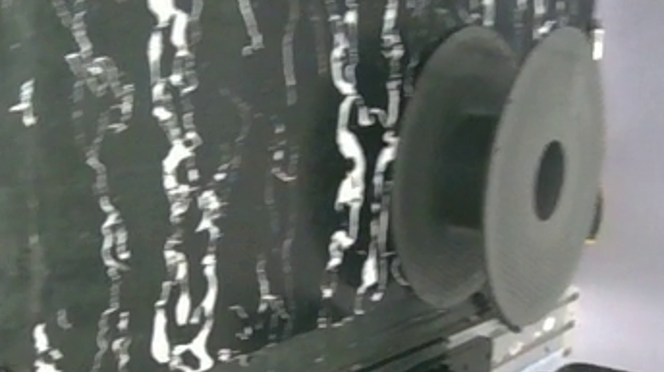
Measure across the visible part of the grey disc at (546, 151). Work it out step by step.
True span ≈ 19.3 cm
Opposite edges: (527, 324), (560, 29)
Span in pixels = sqrt((560 - 527)^2 + (324 - 29)^2) = 297 px
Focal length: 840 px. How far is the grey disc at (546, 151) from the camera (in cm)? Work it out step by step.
Depth = focal length * true span / span in pixels = 840 * 19.3 / 297 = 54.6 cm
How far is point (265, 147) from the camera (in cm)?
42.3
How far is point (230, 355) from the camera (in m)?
0.436
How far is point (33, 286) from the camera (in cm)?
32.8
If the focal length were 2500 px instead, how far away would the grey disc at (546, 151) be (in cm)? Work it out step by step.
Depth = focal length * true span / span in pixels = 2500 * 19.3 / 297 = 162.5 cm
